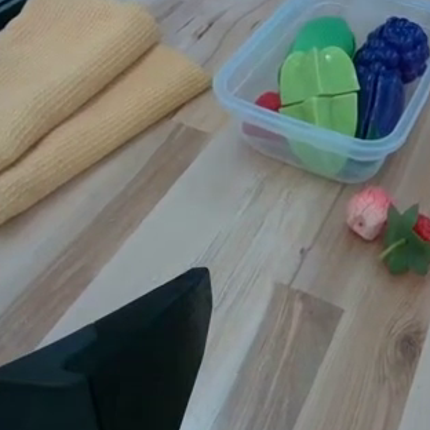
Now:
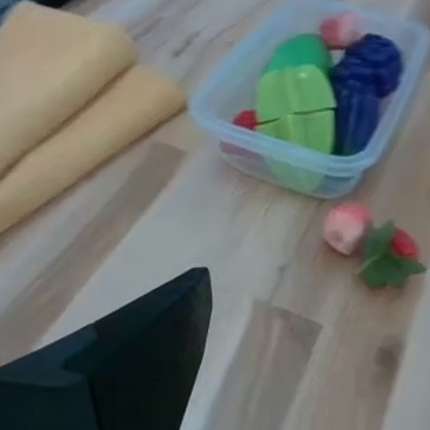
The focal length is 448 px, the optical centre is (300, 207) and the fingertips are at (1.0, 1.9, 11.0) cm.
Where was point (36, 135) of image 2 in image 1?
[60, 114]
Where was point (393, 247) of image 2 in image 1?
[416, 233]
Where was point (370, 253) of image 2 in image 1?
[393, 238]
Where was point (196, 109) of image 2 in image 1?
[219, 90]
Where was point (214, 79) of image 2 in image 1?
[238, 59]
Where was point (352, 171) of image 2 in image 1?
[376, 156]
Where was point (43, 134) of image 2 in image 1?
[67, 113]
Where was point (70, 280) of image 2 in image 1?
[94, 257]
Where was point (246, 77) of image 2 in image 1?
[269, 59]
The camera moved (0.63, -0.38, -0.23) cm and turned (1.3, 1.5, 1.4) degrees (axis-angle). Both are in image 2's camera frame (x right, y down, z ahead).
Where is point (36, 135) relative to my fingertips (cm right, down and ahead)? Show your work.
Same point in image 1: (60, 114)
Lens distortion: small
Corrected for the turn = (60, 114) rotated by (-1.3, -1.5, -1.4) degrees = (44, 129)
Disparity in x = 44 - 36 = 8 px, too small to triangulate
Estimated depth ≈ 29.1 cm
Right of the camera ≈ -17.4 cm
Down from the camera ≈ -4.7 cm
From the fingertips = (right, down, depth) - fingertips = (-17.4, -4.7, 29.1) - (1.0, 1.9, 11.0) = (-18.4, -6.6, 18.1) cm
Between the fingers? no
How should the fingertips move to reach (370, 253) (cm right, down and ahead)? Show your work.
Same point in image 1: (393, 238)
Lens distortion: small
Corrected for the turn = (393, 238) rotated by (-1.3, -1.5, -1.4) degrees = (382, 246)
Disparity in x = 382 - 370 = 12 px
Pixels from centre = 382 - 300 = 82 px
Depth = (focal length · move right - pixels from centre · move ahead) / disparity = (448 · 0.63 - 82 · (-0.23)) / 12 = (282.24 - (-18.86)) / 12 = 301.1 / 12 = 25.1 cm
Right of the camera = (x - centre x) · depth / focal length = (370 - 300) · 25.1 / 448 = 3.9 cm
Down from the camera = (y - centre y) · depth / focal length = (253 - 207) · 25.1 / 448 = 2.6 cm
From the fingertips = (right, down, depth) - fingertips = (3.9, 2.6, 25.1) - (1.0, 1.9, 11.0) = (2.9, 0.7, 14.1) cm
Between the fingers? no
